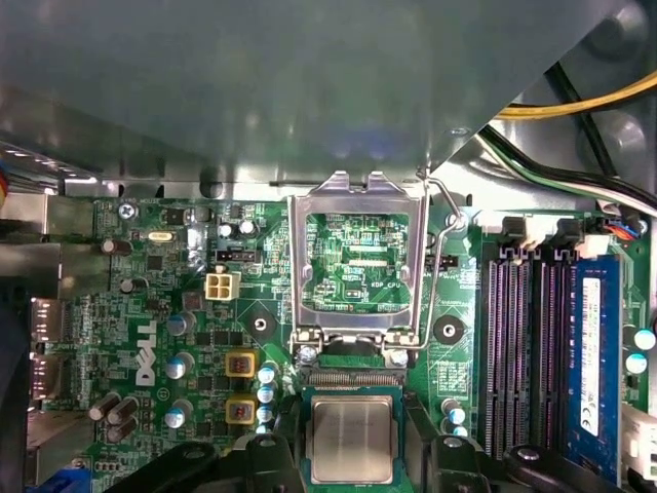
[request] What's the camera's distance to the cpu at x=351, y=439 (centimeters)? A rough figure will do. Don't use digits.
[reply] Fifteen centimetres.
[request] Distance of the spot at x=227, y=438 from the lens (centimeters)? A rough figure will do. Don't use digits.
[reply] Sixteen centimetres.
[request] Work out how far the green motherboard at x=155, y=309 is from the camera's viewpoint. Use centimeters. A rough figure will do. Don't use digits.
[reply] Sixteen centimetres.
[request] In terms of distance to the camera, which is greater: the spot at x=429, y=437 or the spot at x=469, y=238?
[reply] The spot at x=469, y=238.
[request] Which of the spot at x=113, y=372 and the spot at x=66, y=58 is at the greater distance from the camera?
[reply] The spot at x=113, y=372.
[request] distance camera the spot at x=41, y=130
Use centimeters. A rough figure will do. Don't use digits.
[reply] Eleven centimetres.
